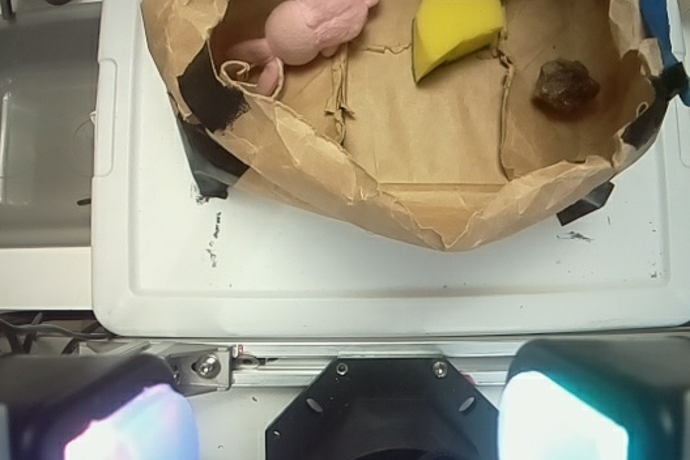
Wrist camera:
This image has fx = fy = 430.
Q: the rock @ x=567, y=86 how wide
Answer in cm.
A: Roughly 3.9 cm
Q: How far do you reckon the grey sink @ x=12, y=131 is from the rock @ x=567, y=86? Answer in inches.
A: Roughly 18.3 in
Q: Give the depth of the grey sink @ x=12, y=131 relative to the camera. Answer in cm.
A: Roughly 38.9 cm
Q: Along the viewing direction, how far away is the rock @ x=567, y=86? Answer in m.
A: Roughly 0.256 m
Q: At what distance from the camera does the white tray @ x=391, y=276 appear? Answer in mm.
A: Roughly 282 mm
